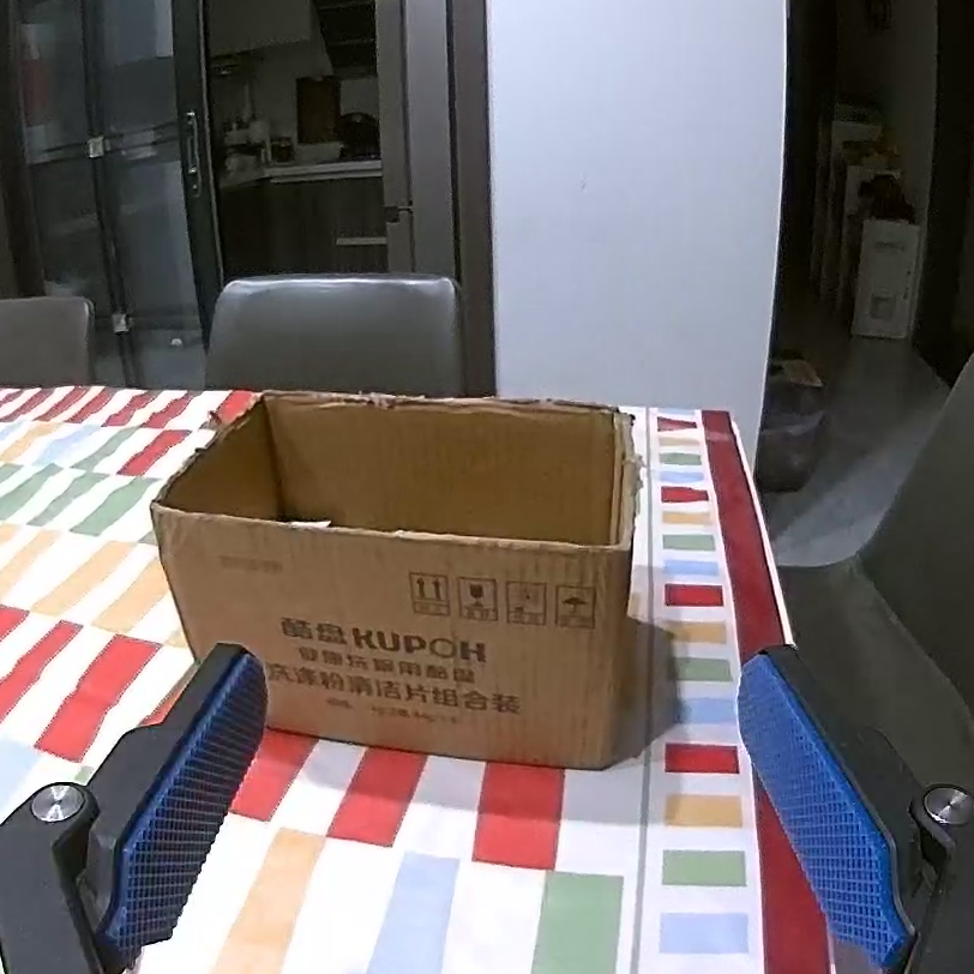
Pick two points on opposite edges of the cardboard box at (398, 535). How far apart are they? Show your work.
True span ≈ 20.2 cm
Edges: (391, 745), (403, 398)
Apparent span = √((403 - 391)² + (745 - 398)²) = 347 px
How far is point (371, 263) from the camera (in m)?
3.61
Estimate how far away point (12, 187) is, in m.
1.74
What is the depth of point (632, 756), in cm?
37.6
